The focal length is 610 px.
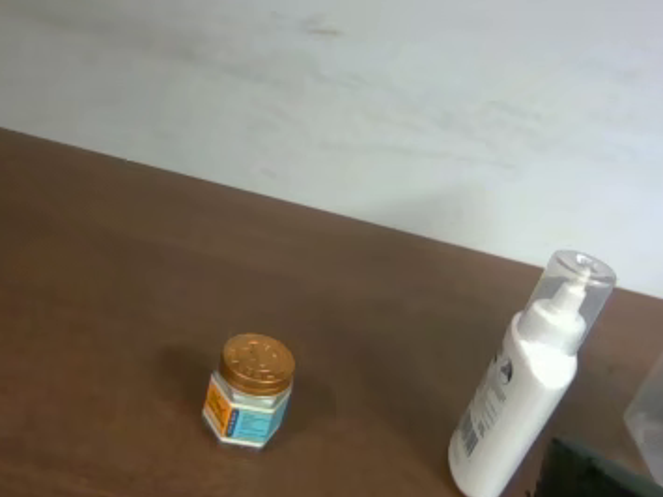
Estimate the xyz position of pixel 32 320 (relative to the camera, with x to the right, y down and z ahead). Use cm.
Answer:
(-18.8, 4.5, 35.8)

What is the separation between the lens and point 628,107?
23.00 inches

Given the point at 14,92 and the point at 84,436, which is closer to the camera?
the point at 84,436

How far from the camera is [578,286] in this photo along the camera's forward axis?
0.954 feet

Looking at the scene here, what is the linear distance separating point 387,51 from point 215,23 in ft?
0.526

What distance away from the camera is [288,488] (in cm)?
30.6

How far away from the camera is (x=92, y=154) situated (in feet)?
1.995

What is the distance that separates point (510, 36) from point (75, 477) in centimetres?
49.5

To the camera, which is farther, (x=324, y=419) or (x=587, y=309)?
(x=324, y=419)

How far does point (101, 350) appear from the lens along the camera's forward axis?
354 mm

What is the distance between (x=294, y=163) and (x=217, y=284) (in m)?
0.202

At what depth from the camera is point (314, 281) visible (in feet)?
1.643

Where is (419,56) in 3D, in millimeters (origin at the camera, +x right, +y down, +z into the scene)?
(77, -173, 568)

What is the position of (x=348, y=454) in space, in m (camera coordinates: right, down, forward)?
(0.008, 0.115, 0.339)

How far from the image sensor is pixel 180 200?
56.6 centimetres

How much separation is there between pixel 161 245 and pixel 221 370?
0.205 m

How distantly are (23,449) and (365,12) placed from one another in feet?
1.478

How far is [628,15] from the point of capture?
0.550 meters

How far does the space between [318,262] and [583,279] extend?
27.0 centimetres

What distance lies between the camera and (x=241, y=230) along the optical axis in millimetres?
545

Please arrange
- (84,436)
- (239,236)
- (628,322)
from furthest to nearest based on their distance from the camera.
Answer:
(628,322)
(239,236)
(84,436)

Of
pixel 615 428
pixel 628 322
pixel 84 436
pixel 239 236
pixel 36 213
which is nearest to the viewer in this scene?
pixel 84 436

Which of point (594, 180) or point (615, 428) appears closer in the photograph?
point (615, 428)
